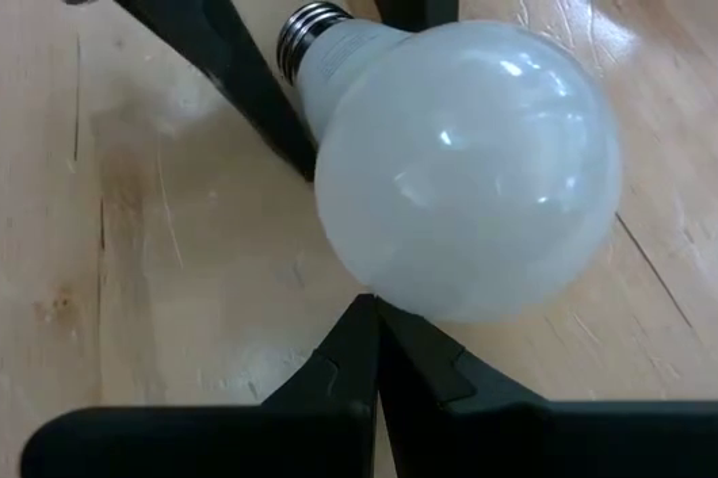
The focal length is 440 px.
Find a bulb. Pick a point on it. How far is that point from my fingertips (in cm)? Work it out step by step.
Where the fingertips would meet: at (387, 316), depth ≈ 10.9 cm
Bulb: at (458, 110), depth ≈ 7.6 cm
Ahead = object depth - fingertip depth = 7.6 - 10.9 = -3.3 cm
Right of the fingertips ≈ 0.9 cm
Down from the fingertips ≈ -4.1 cm
Straight-line distance = √(ahead² + right² + down²) = √((-3.3)² + 0.9² + (-4.1)²) = 5.3 cm
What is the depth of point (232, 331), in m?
0.112
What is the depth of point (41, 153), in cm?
13.4
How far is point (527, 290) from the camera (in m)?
0.082
